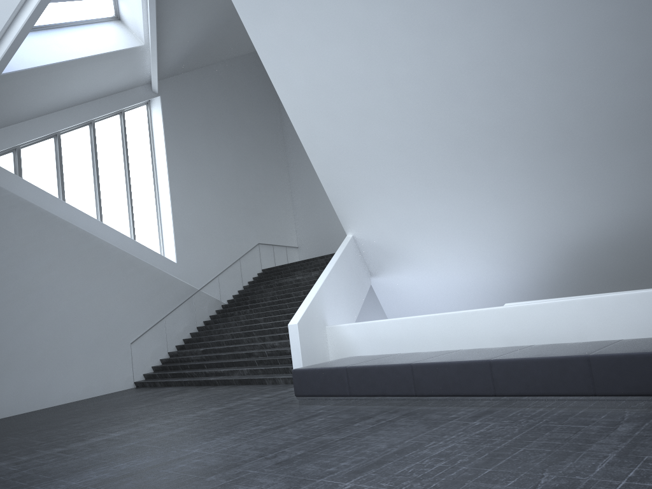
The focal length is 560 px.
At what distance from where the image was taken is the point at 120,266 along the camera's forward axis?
1664cm

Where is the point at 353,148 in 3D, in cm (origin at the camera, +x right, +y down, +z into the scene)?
(69, -239, 1409)

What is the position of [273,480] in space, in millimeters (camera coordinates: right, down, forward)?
(-457, 2054, 4917)

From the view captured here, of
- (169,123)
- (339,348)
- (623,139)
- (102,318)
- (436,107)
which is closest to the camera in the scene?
(623,139)

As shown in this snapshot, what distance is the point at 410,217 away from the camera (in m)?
15.3

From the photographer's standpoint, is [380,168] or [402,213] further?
[402,213]

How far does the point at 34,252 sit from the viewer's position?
46.5 ft

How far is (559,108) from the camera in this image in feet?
33.6

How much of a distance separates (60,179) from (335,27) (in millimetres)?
9309

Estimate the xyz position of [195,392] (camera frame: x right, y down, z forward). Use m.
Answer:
(-2.98, 3.38, 12.88)

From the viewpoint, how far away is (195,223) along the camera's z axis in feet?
66.0

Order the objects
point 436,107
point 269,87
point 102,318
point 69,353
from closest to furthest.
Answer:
point 436,107, point 69,353, point 102,318, point 269,87

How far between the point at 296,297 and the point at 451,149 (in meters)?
7.31

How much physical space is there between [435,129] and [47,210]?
10084mm

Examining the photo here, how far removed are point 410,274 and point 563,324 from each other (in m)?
8.10

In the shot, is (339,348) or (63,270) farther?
(63,270)

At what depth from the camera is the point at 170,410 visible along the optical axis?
34.0ft

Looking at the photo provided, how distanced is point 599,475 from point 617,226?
30.2 ft

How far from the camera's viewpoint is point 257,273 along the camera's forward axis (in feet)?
75.9

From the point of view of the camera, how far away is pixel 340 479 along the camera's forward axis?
4.68 m

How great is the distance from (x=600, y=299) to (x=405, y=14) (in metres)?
6.03

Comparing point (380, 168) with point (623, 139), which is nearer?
point (623, 139)

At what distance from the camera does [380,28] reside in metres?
10.7
